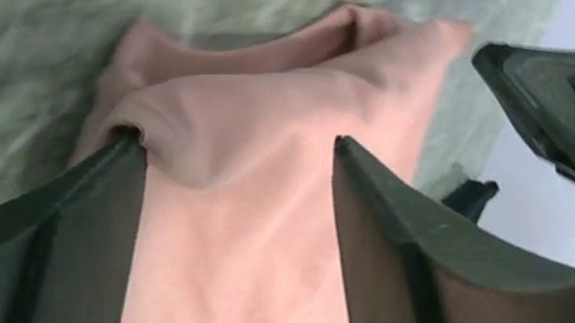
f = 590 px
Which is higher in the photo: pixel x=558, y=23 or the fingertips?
pixel x=558, y=23
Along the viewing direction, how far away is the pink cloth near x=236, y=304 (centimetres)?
24
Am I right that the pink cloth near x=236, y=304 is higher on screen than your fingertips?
no
